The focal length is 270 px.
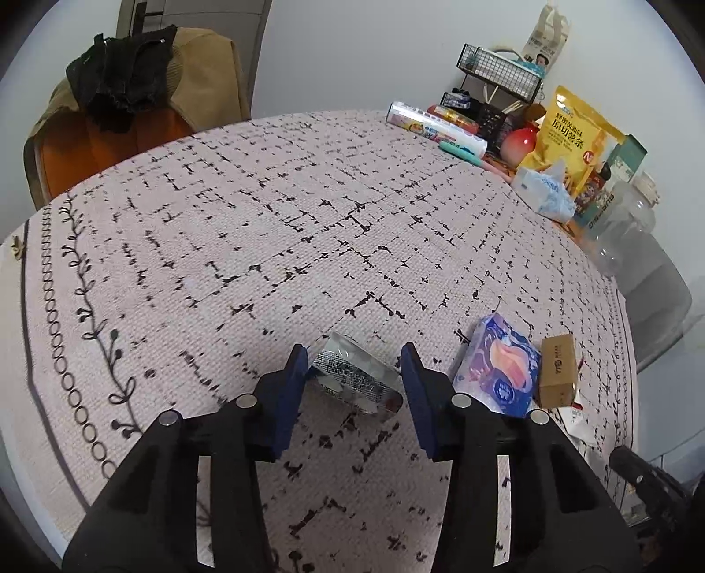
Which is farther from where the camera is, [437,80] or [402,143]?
[437,80]

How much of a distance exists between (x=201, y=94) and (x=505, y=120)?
76.0 cm

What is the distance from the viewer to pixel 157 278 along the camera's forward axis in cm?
13.5

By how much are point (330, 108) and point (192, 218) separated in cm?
120.7

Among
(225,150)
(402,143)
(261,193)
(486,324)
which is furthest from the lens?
(402,143)

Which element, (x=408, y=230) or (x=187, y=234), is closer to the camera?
(x=187, y=234)

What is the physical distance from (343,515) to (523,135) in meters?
0.758

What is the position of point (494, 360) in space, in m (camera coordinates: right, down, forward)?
(0.085, 0.047, 0.141)

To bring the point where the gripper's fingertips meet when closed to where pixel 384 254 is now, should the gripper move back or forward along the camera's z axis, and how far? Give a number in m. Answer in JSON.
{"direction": "forward", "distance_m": 0.071}

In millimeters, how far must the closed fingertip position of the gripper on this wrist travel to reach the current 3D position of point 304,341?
27

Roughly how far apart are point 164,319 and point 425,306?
0.163 meters

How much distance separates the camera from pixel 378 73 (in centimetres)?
87.1

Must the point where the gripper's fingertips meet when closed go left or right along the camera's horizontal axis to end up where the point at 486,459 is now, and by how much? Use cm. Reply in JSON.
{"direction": "right", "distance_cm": 3.4}

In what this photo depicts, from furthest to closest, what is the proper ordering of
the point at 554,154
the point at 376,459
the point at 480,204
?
the point at 554,154, the point at 480,204, the point at 376,459

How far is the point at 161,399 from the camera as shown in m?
0.096

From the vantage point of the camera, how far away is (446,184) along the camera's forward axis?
0.324 metres

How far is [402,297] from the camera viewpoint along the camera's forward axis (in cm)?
17.8

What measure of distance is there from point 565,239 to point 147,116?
0.833m

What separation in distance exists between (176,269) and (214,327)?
0.166ft

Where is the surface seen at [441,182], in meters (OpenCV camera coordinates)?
(0.116, -0.130, 0.324)

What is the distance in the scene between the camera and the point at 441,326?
0.563ft

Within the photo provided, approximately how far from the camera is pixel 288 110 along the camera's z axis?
125.1 centimetres

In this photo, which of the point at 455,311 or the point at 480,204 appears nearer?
the point at 455,311

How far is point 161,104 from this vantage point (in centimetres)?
34.1

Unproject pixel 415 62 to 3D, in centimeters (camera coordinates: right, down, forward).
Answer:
(24.1, -83.9, 76.0)

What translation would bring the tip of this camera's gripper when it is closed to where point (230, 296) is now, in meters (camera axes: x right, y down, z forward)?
(-0.069, -0.027, 0.014)

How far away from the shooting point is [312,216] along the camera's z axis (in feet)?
0.681
